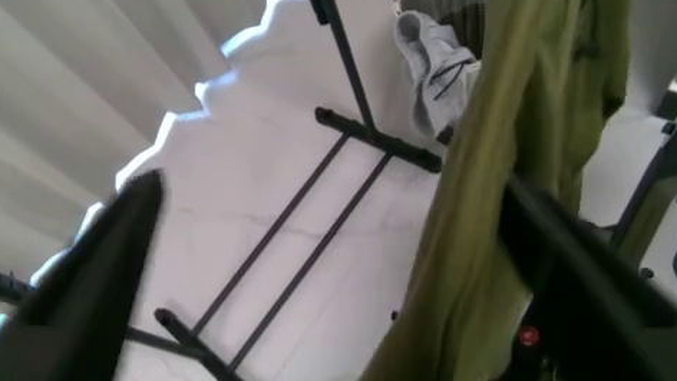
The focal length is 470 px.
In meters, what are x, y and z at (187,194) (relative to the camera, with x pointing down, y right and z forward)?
(0.011, -0.459, 1.377)

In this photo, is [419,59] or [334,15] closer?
[419,59]

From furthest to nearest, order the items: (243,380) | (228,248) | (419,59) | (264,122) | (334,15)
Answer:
(264,122) → (228,248) → (243,380) → (334,15) → (419,59)

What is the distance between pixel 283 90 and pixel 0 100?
781 mm

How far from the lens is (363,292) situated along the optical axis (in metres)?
1.10

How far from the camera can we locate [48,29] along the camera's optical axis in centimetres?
109.3

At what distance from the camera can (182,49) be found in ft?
4.63

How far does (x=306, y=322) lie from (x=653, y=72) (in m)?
1.02

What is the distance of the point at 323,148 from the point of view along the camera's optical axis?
4.377ft

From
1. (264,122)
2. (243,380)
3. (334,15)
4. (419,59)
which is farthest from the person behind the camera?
(264,122)

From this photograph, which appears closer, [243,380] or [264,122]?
[243,380]

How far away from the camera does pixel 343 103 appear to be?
4.570 feet

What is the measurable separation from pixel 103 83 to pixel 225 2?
497 millimetres

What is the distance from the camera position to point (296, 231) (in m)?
1.23

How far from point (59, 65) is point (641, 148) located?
55.92 inches

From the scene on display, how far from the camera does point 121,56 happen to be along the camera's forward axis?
4.203 ft

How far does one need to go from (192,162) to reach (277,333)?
24.54 inches

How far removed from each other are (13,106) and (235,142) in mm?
604

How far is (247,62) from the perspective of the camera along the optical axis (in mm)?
1582

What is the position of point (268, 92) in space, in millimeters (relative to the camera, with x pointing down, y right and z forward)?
(-315, -226, 1491)

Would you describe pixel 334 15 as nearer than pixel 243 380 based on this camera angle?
Yes

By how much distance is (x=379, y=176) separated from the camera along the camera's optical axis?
1.24 m

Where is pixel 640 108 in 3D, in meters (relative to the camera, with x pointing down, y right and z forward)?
(-0.190, 0.693, 1.153)
